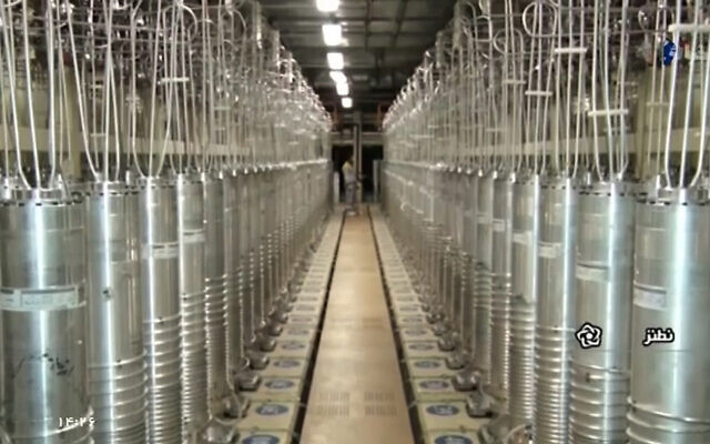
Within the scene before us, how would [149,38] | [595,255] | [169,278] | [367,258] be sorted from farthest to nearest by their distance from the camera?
[367,258], [149,38], [169,278], [595,255]

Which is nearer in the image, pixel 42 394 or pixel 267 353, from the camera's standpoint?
pixel 42 394

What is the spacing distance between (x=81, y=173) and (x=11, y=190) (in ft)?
6.02

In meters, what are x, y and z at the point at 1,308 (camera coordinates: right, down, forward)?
(-0.95, 0.23, 2.18)

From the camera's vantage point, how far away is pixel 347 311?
8.50 metres

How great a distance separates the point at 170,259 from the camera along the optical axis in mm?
3236

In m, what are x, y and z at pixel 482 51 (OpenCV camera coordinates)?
(0.89, -1.19, 5.64)

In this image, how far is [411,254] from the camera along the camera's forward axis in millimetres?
10414

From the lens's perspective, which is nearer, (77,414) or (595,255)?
(77,414)

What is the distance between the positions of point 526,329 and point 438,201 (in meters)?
3.43

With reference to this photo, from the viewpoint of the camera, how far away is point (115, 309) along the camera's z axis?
2.73m

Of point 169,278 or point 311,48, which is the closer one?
point 169,278

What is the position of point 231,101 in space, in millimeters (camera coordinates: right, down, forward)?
(-844, -822, 5512)

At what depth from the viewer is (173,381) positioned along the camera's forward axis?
10.8 ft

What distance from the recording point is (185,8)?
3686 mm

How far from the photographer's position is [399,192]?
13039 millimetres

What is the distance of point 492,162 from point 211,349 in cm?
219

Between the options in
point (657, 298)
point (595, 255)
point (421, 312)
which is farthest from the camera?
point (421, 312)

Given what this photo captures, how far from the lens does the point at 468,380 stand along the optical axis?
4996 millimetres

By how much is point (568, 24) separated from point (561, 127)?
2.63 ft

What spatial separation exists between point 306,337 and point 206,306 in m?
2.57

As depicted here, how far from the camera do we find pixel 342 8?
33.2ft

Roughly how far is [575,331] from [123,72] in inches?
109
